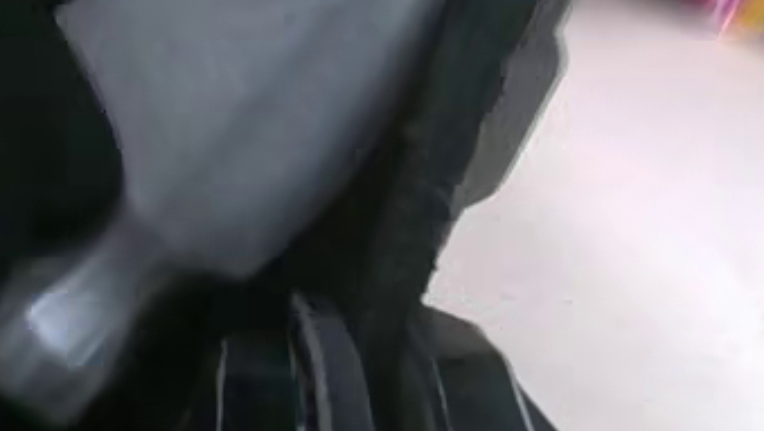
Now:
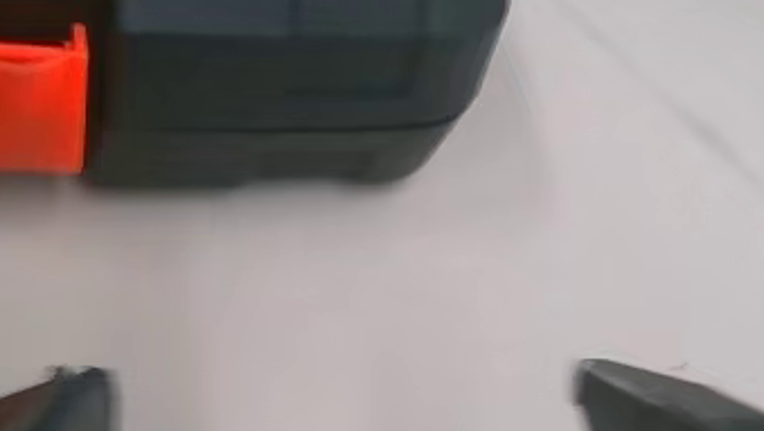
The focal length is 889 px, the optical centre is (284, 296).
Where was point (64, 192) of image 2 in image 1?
out of view
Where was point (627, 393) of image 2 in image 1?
on the gripper
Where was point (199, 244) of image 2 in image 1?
out of view
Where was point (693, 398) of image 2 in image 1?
on the gripper
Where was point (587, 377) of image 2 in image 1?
on the gripper
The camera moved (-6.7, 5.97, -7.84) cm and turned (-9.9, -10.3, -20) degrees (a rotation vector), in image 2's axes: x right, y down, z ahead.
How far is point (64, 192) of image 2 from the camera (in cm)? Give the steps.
Same point in image 1: out of view, so can't triangulate
Depth by eye ≈ 22.3 cm
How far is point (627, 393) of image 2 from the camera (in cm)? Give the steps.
Same point in image 1: it moves with the camera, so can't triangulate
Depth by eye ≈ 8.9 cm
